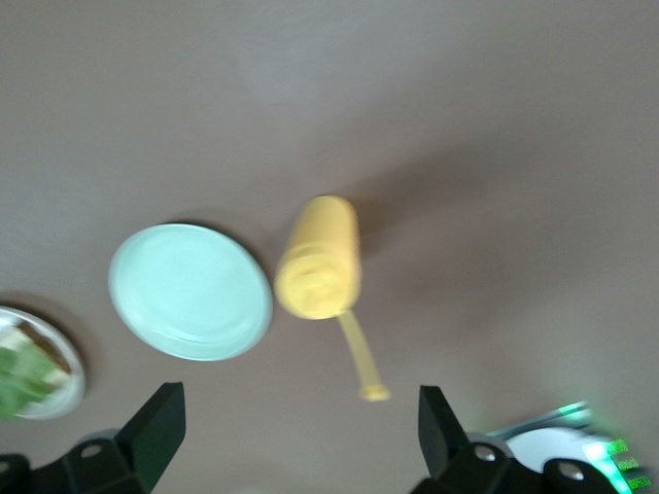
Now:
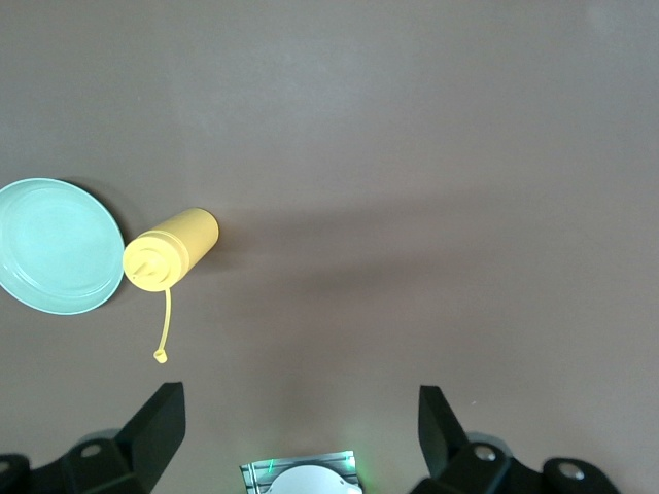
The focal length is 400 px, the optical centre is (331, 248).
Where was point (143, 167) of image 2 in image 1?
[242, 173]
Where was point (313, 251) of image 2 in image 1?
[472, 194]
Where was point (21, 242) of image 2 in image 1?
[157, 300]
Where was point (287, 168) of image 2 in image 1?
[409, 104]
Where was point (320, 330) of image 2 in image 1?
[507, 283]
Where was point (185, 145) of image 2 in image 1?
[279, 128]
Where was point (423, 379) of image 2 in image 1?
[656, 297]
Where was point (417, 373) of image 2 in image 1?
[646, 292]
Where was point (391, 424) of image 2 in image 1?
[624, 360]
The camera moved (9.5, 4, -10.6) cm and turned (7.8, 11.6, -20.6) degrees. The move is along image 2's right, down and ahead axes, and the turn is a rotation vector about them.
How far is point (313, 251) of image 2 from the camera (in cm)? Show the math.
In image 1: (472, 194)
Lens distortion: small
Corrected for the turn = (472, 194) rotated by (-7.8, -11.6, 20.6) degrees = (387, 285)
Shift in x = 387 - 313 = 74 px
Pixels from centre = 387 - 331 = 56 px
Depth = (focal length × move right - pixels from centre × move ahead) / shift = (400 × 9.5 - 56 × (-10.6)) / 74 = (3800 - (-593.6)) / 74 = 4393.6 / 74 = 59.4 cm
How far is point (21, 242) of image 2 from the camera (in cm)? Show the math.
In image 1: (157, 300)
Lens distortion: small
Corrected for the turn = (157, 300) rotated by (-7.8, -11.6, 20.6) degrees = (28, 275)
Shift in y = 275 - 242 = 33 px
Pixels from centre = 275 - 248 = 27 px
Depth = (focal length × move down - pixels from centre × move ahead) / shift = (400 × 4 - 27 × (-10.6)) / 33 = (1600 - (-286.2)) / 33 = 1886.2 / 33 = 57.2 cm
